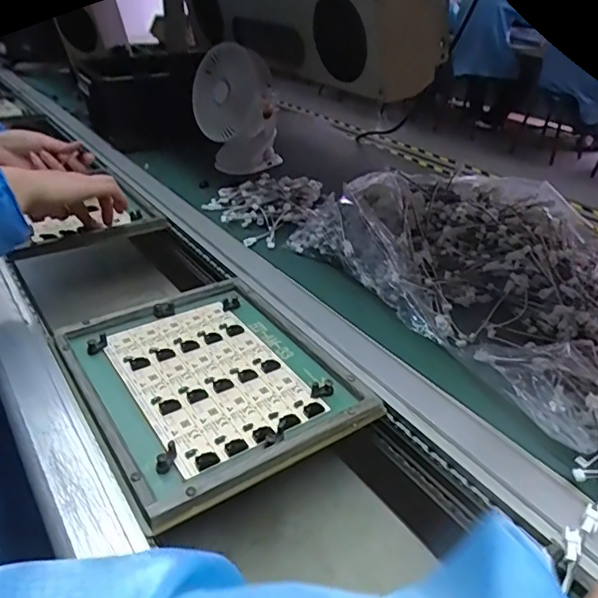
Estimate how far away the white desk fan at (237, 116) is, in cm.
87.6
